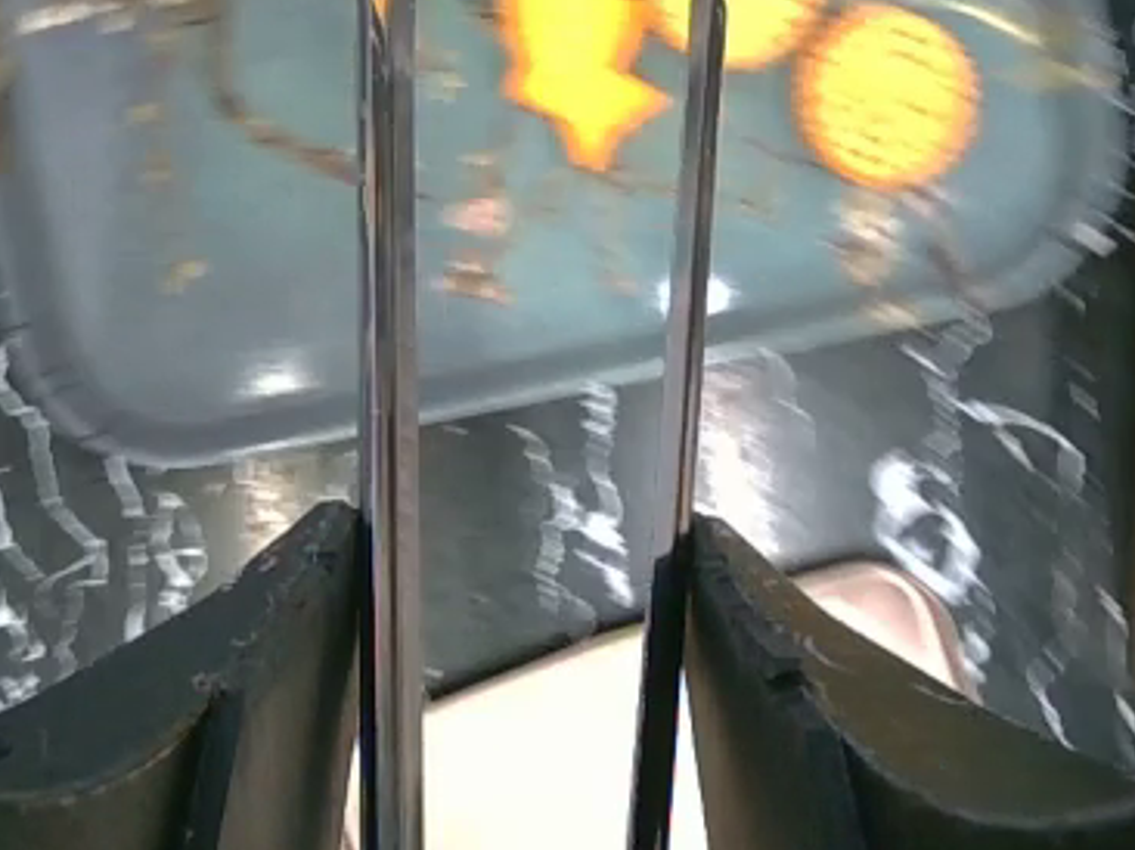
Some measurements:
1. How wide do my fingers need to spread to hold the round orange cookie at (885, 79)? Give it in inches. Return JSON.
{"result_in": 1.9}
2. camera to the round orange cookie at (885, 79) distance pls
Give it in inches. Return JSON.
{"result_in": 12.9}
